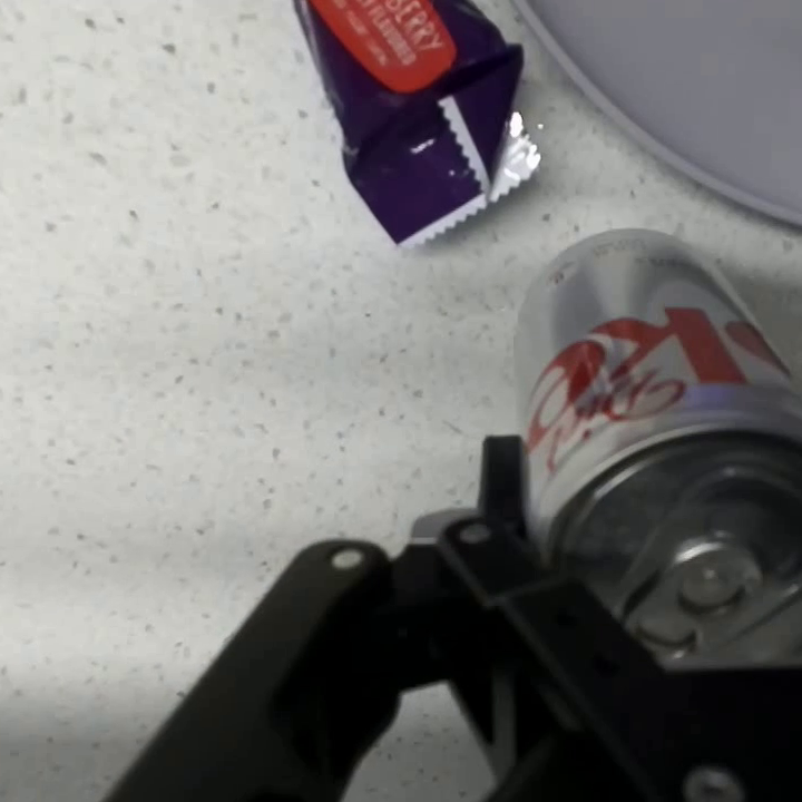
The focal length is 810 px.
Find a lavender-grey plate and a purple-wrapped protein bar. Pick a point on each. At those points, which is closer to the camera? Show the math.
Lavender-grey plate: at (793, 135), depth: about 19.7 cm
Purple-wrapped protein bar: at (414, 144), depth: about 17.7 cm
Depths: 17.7 < 19.7
Closer to the camera: purple-wrapped protein bar
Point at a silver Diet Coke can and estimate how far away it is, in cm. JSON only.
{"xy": [639, 358], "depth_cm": 14.4}
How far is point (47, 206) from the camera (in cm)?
20.3
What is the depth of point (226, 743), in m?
0.08
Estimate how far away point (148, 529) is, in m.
0.25
